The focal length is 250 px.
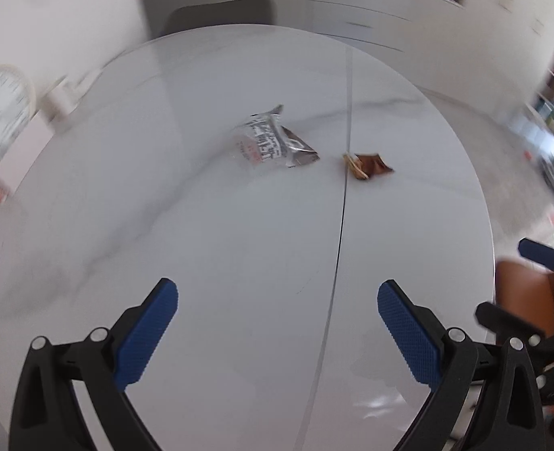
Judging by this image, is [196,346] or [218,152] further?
[218,152]

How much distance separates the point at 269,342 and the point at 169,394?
0.390 feet

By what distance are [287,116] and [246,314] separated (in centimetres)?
29.8

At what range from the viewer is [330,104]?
1.264 feet

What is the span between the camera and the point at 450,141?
0.35 meters

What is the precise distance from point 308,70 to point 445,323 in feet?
1.67

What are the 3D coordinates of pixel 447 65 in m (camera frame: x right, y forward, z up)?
(1.469, 1.419, 1.354)

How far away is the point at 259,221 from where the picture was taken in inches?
11.00

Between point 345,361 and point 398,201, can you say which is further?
point 398,201

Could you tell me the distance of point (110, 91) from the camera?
0.47 m

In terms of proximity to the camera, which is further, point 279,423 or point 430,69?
point 430,69

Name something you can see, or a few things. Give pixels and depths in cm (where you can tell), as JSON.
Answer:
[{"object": "crumpled silver snack wrapper", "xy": [269, 143], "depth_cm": 27.4}, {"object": "small brown wrapper", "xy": [368, 164], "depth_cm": 29.3}, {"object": "white oval table", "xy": [241, 236], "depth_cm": 27.2}, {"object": "orange chair", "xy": [535, 293]}, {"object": "grey chair", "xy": [221, 14], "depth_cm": 64.3}, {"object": "small white box", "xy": [60, 96]}]

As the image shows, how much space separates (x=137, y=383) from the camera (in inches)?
7.50

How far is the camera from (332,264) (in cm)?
25.4

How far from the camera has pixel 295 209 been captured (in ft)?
0.94

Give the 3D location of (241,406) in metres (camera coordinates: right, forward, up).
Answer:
(-0.033, 0.187, -0.171)

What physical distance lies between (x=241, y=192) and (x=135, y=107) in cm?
33.6

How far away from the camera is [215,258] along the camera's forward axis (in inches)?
10.22
